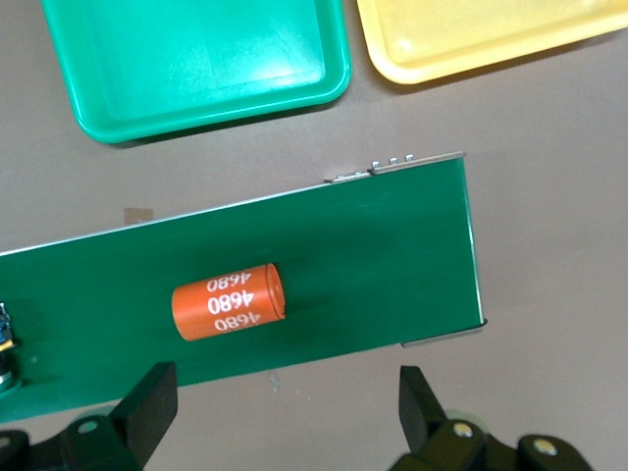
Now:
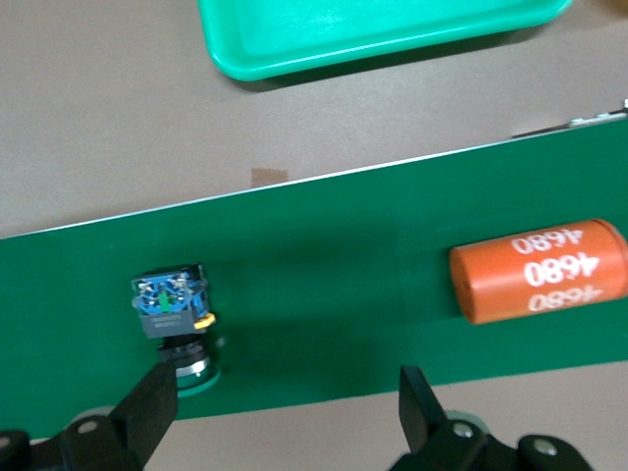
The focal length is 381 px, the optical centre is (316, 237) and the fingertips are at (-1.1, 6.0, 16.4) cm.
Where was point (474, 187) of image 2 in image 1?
[267, 227]
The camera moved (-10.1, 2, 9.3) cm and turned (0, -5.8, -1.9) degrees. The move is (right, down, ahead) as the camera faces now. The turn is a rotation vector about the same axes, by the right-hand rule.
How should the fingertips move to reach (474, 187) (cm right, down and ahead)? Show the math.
Match in image 1: (267, 227)
Lens distortion: small
With the camera's turn undone = (267, 227) rotated by (0, 5.8, 1.9) degrees = (306, 226)
Shift in x = 306 - 474 = -168 px
Pixels from centre = 306 - 316 = -10 px
Depth = (focal length × move right - pixels from centre × move ahead) / shift = (381 × (-10.1) - (-10) × 9.3) / (-168) = (-3848.1 - (-93)) / (-168) = -3755.1 / (-168) = 22.4 cm
Right of the camera = (x - centre x) × depth / focal length = (474 - 316) × 22.4 / 381 = 9.3 cm
Down from the camera = (y - centre y) × depth / focal length = (187 - 237) × 22.4 / 381 = -2.9 cm
From the fingertips = (right, down, depth) - fingertips = (9.3, -2.9, 22.4) - (-1.1, 6.0, 16.4) = (10.4, -8.9, 6.0) cm
Between the fingers? no
